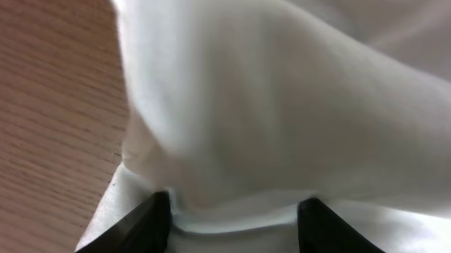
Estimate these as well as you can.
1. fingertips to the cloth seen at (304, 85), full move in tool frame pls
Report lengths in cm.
2.7 right, 4.1 up, 1.6 forward
